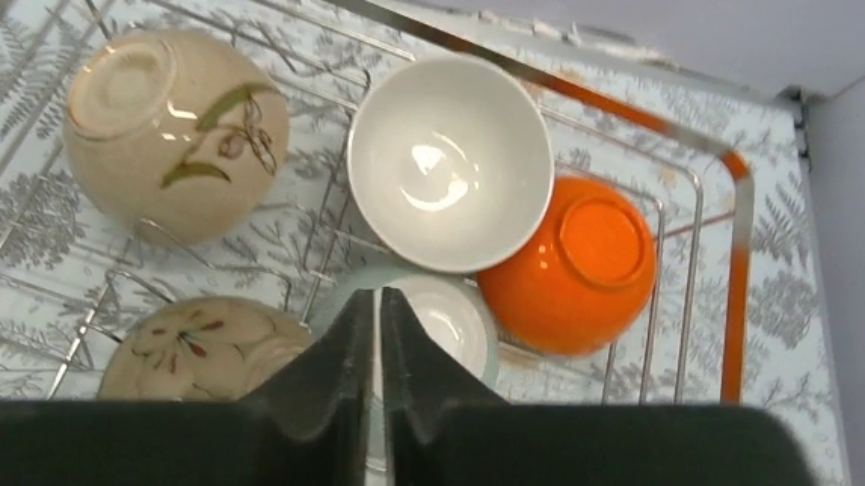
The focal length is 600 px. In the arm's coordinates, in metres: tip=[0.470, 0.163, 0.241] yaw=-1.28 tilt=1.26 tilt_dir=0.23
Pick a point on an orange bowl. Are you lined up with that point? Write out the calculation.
Orange bowl: pixel (578, 284)
Spot straight below the gripper: (309, 395)
Gap right in the image ≈ 0.139 m
Gap up in the image ≈ 0.054 m
Image right, in the arm's axes = (cos(yaw), sin(yaw)) = (cos(-1.28), sin(-1.28)) = (0.287, -0.958)
Image up, in the arm's axes = (-sin(yaw), cos(yaw)) = (0.958, 0.287)
Move = gap right × image right + gap up × image up = 0.139 × (0.287, -0.958) + 0.054 × (0.958, 0.287) = (0.092, -0.118) m
Goal = tip + move = (0.470, 0.163) + (0.092, -0.118) = (0.562, 0.045) m
Distance to move = √(0.092² + (-0.118)²) = 0.150 m
Lined up (within 0.02 m)? 0.150 ≥ 0.02, so no
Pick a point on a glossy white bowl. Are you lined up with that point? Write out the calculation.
Glossy white bowl: pixel (450, 148)
Spot straight below the gripper: (309, 395)
Gap right in the image ≈ 0.071 m
Gap up in the image ≈ 0.134 m
Image right, in the arm's axes = (cos(yaw), sin(yaw)) = (cos(-1.28), sin(-1.28)) = (0.287, -0.958)
Image up, in the arm's axes = (-sin(yaw), cos(yaw)) = (0.958, 0.287)
Move = gap right × image right + gap up × image up = 0.071 × (0.287, -0.958) + 0.134 × (0.958, 0.287) = (0.149, -0.030) m
Goal = tip + move = (0.470, 0.163) + (0.149, -0.030) = (0.619, 0.133) m
Distance to move = √(0.149² + (-0.030)²) = 0.152 m
Lined up (within 0.02 m)? 0.152 ≥ 0.02, so no
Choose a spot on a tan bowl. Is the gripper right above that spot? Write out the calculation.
Tan bowl: pixel (175, 129)
Spot straight below the gripper: (309, 395)
Gap right in the image ≈ -0.074 m
Gap up in the image ≈ 0.101 m
Image right, in the arm's axes = (cos(yaw), sin(yaw)) = (cos(-1.28), sin(-1.28)) = (0.287, -0.958)
Image up, in the arm's axes = (-sin(yaw), cos(yaw)) = (0.958, 0.287)
Move = gap right × image right + gap up × image up = -0.074 × (0.287, -0.958) + 0.101 × (0.958, 0.287) = (0.076, 0.100) m
Goal = tip + move = (0.470, 0.163) + (0.076, 0.100) = (0.546, 0.263) m
Distance to move = √(0.076² + 0.100²) = 0.126 m
Lined up (within 0.02 m)? 0.126 ≥ 0.02, so no
